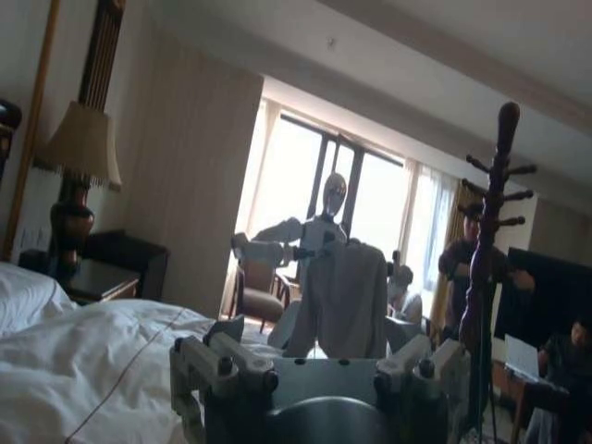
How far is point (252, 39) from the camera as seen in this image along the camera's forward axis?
3.283m

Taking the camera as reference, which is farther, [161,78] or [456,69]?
[161,78]

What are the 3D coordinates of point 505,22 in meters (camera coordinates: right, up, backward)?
(1.550, 1.150, -2.277)

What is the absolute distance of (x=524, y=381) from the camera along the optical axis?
306.6 centimetres

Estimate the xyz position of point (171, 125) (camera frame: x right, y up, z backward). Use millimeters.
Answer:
(-1405, 807, -3248)

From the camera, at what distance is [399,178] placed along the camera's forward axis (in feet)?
16.853

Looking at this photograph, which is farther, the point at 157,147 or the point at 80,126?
the point at 157,147

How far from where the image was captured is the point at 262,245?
5.799 feet

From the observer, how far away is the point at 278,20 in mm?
2875

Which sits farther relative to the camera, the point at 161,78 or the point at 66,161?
the point at 161,78

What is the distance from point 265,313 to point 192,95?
1993 millimetres

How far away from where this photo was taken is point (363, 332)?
4.540 feet

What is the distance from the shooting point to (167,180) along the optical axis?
10.570 ft

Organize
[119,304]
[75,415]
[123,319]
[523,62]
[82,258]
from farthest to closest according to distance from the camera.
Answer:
[523,62]
[82,258]
[119,304]
[123,319]
[75,415]

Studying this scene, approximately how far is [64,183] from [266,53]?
217.7 centimetres

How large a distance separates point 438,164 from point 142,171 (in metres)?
3.769

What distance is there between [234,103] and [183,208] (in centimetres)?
106.1

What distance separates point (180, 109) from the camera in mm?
3278

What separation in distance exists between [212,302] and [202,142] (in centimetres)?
132.5

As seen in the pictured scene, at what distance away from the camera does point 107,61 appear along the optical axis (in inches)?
87.58

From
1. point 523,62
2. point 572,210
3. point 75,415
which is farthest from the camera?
point 572,210

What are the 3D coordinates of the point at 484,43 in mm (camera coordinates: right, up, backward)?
(1546, 1152, -2533)

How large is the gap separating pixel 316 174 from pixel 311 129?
21.26 inches
